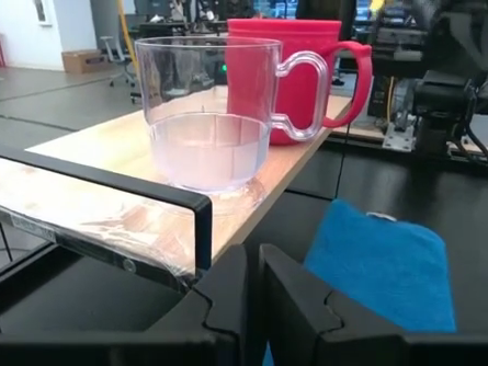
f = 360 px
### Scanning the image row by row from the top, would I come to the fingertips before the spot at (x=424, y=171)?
No.

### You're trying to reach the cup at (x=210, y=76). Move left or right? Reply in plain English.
I'd say left.

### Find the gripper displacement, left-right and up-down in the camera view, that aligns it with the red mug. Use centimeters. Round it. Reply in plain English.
5 centimeters to the right and 8 centimeters up to line up with the red mug.

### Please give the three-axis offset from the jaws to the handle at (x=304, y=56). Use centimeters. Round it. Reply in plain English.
About 3 centimeters to the right, 6 centimeters up and 9 centimeters forward.

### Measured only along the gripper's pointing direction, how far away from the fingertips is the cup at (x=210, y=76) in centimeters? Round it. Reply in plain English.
Roughly 7 centimeters.

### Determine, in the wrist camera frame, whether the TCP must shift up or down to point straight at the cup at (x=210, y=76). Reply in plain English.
Nudge it up.

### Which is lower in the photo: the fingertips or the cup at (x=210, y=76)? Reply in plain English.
In the photo, the fingertips appear lower than the cup at (x=210, y=76).

